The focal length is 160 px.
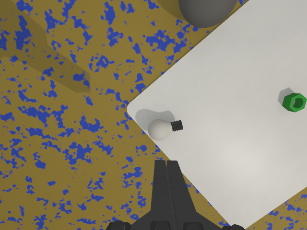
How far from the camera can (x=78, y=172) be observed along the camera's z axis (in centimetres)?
19.9

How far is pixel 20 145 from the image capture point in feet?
0.613

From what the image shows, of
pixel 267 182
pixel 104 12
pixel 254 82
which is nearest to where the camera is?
pixel 104 12

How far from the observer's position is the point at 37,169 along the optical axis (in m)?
0.195

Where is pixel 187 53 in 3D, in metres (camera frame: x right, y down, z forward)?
(0.037, -0.068, 0.175)

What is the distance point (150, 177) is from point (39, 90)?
0.553 feet

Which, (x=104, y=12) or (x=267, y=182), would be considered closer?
(x=104, y=12)

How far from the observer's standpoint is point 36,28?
0.161 metres

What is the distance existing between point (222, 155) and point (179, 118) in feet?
0.254

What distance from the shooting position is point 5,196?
200mm

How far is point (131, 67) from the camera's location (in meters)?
0.175

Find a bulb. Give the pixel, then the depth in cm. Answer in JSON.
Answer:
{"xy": [163, 128], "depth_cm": 16.7}

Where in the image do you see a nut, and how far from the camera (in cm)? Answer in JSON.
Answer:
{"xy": [297, 103], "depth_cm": 19.1}

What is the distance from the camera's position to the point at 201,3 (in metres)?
0.125

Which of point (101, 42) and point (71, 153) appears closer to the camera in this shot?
point (101, 42)

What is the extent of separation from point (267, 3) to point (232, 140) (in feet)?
0.514

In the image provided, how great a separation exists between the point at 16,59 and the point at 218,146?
250 millimetres

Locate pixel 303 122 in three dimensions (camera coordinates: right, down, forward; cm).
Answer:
(19.1, 0.9, 20.1)

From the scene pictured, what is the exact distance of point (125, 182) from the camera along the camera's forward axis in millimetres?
207
